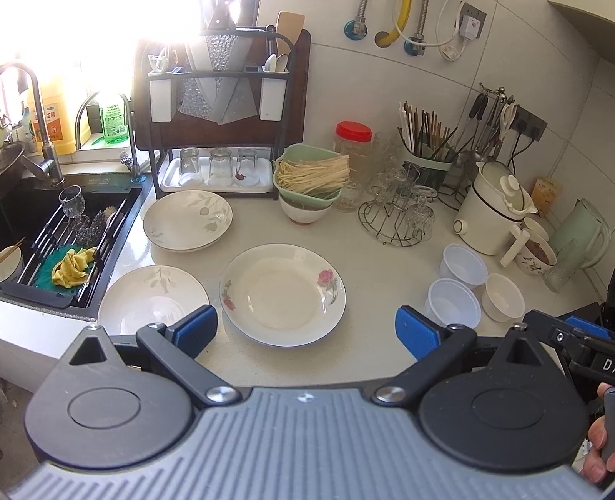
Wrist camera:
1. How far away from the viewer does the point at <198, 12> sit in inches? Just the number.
14.2
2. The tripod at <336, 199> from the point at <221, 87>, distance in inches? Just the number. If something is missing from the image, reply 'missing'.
missing
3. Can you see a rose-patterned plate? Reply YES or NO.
YES
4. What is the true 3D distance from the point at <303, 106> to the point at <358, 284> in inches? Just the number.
16.8
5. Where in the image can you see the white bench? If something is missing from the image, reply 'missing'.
<368, 277>
